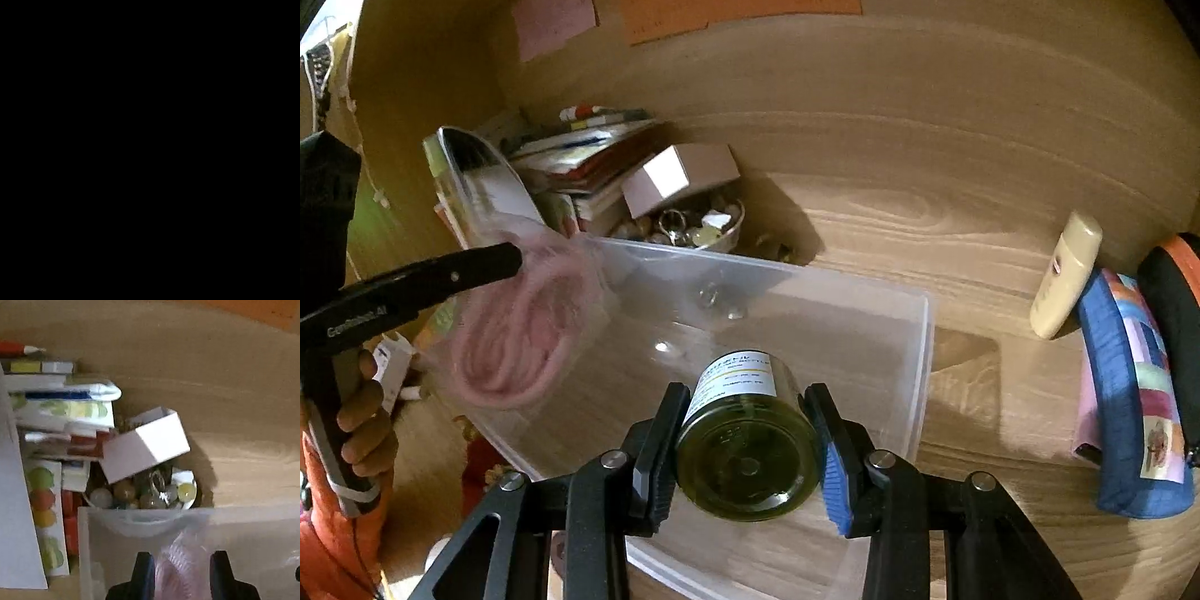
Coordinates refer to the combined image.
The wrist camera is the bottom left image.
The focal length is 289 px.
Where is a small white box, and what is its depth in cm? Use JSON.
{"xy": [146, 447], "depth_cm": 22.2}
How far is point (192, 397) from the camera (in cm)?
28.3
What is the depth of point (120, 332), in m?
0.223
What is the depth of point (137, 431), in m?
0.214
